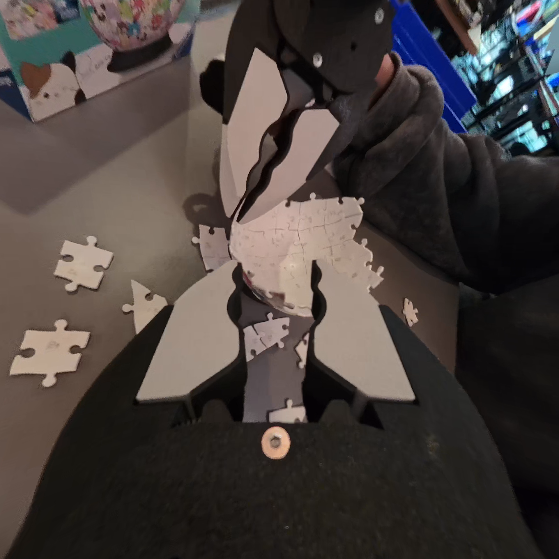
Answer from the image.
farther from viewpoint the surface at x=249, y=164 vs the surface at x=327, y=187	The surface at x=327, y=187
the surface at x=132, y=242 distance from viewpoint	7.2 in
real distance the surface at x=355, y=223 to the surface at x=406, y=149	5.1 in
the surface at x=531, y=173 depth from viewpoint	12.3 in
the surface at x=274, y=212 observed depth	8.5 in
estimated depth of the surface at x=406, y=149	10.6 in
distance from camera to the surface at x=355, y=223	8.7 in
